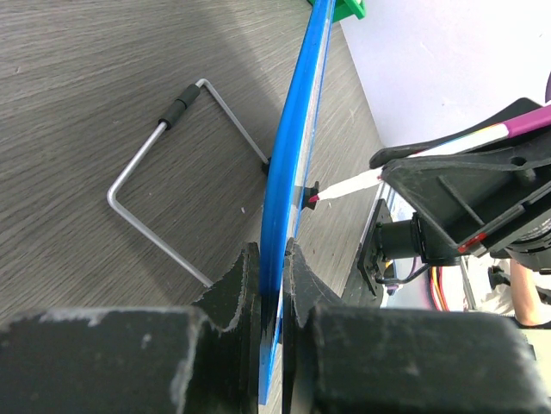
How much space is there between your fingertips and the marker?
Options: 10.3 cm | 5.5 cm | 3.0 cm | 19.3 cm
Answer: 19.3 cm
